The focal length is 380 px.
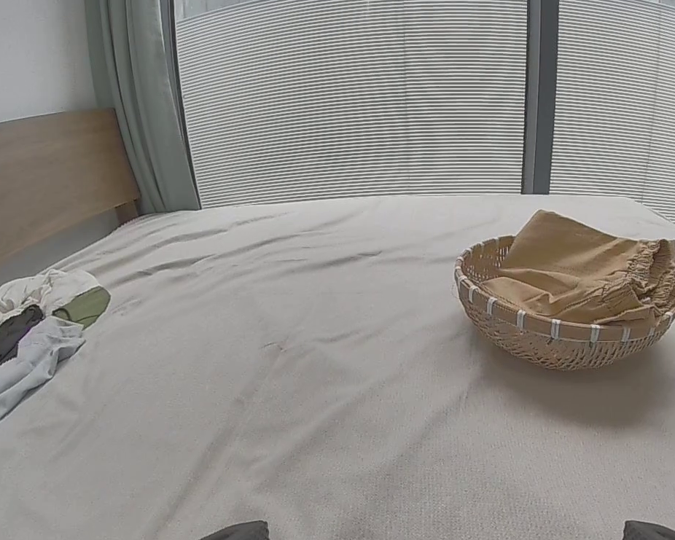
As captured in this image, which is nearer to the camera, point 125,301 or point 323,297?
point 323,297

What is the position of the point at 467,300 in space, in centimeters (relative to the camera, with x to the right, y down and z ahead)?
(13.7, 3.1, 38.5)

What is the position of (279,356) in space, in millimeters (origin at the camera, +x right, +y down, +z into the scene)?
(-73, 103, 460)

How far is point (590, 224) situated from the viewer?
831mm

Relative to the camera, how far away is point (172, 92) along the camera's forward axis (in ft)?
4.803

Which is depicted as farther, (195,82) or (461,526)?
(195,82)

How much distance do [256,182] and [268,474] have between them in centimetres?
144.7

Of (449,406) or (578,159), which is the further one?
(578,159)

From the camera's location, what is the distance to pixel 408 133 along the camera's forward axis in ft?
4.606

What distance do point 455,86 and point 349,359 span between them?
1.248 metres

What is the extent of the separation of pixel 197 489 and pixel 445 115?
140.3 cm

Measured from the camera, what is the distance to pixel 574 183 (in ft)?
4.005

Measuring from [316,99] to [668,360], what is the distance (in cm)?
143.4

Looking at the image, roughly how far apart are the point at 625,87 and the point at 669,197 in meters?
0.465

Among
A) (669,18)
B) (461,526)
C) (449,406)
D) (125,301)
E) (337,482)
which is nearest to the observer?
(461,526)

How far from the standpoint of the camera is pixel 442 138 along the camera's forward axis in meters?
1.380

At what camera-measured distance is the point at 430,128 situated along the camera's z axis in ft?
4.522

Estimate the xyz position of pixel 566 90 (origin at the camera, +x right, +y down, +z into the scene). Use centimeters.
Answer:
(75.2, -66.8, 112.5)

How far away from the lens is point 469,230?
0.847 m

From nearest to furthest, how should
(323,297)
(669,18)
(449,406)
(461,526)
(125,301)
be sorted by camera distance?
(461,526) → (449,406) → (323,297) → (125,301) → (669,18)

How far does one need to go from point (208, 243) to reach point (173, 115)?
2.534 ft

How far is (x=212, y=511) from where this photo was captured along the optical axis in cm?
26.3

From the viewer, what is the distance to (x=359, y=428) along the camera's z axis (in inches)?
12.44
